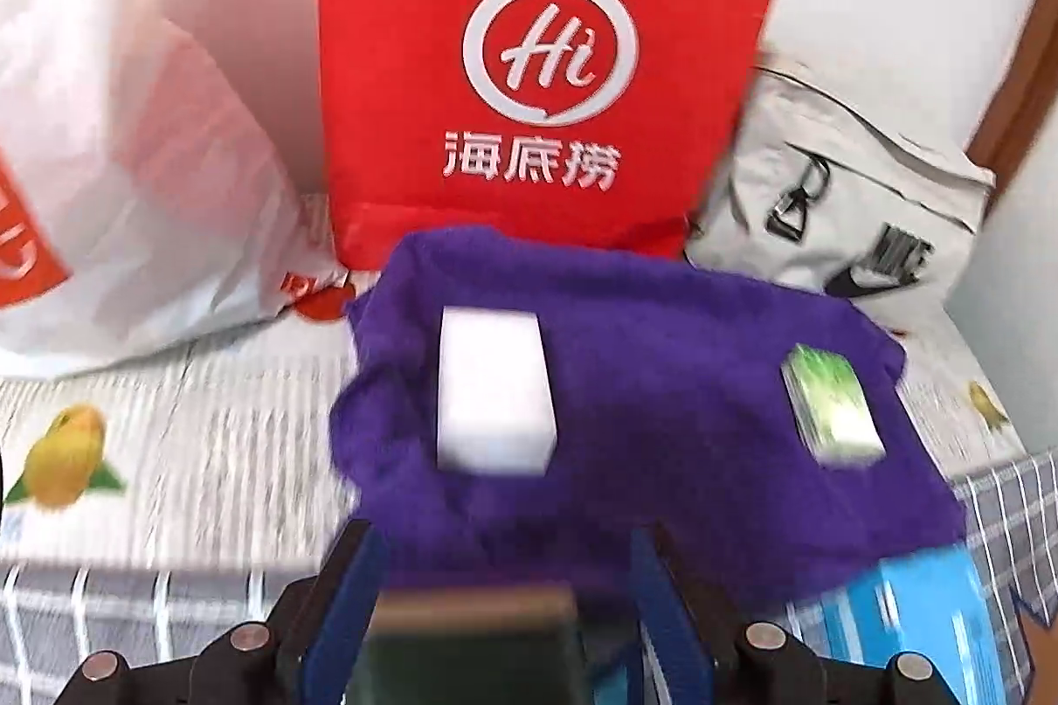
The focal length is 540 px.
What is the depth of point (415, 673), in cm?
14.6
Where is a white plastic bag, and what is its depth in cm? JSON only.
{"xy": [833, 196], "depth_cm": 30.7}
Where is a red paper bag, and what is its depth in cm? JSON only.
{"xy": [542, 7], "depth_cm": 20.3}
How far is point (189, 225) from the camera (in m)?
0.210
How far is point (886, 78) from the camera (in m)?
0.378
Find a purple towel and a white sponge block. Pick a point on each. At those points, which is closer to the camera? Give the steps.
Purple towel: pixel (673, 413), depth ≈ 29.5 cm
White sponge block: pixel (494, 377), depth ≈ 24.9 cm
Comparison: 24.9 < 29.5
Closer to the camera: white sponge block
